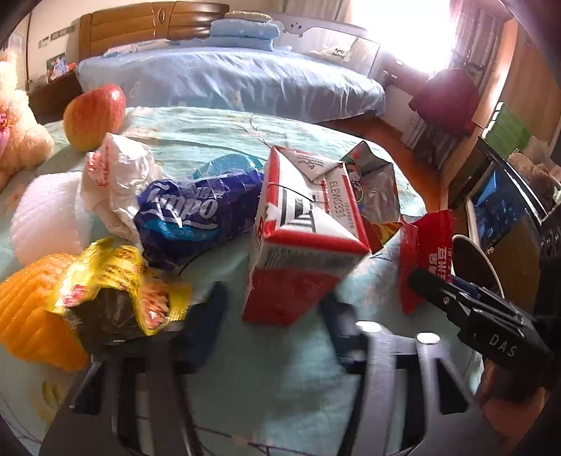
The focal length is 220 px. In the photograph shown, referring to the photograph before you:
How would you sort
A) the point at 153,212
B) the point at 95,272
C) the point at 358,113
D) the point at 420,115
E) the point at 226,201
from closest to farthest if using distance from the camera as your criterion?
the point at 95,272, the point at 153,212, the point at 226,201, the point at 358,113, the point at 420,115

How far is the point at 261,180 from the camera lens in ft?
0.45

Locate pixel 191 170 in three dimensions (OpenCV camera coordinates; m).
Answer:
(-0.074, -0.057, 0.188)

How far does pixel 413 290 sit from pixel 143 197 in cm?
18.9

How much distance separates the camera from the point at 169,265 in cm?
11.2

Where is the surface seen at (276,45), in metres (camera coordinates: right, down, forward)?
(0.059, -1.874, 1.587)

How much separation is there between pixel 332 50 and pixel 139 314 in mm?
2124

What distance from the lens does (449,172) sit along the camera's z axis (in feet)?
4.45

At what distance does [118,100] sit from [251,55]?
483mm

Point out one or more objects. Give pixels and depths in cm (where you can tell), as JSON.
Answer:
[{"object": "foil packet", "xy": [379, 189], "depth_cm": 11.5}, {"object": "crumpled white bag", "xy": [119, 175], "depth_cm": 10.5}, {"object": "red-and-white carton", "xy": [309, 224], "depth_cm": 5.9}, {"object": "orange foam net", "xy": [28, 309]}, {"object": "blue tissue pack", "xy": [196, 214], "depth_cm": 11.3}, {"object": "apple", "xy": [95, 115]}]

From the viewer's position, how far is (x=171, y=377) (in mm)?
49

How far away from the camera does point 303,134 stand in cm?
27.0

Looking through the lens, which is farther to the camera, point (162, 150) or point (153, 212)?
point (162, 150)

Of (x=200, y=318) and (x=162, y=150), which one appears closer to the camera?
(x=200, y=318)

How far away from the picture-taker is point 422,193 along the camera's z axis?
128.6cm

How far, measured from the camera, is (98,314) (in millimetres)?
86

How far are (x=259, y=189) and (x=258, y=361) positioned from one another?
10.2 cm

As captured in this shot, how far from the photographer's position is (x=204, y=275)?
12.8 centimetres
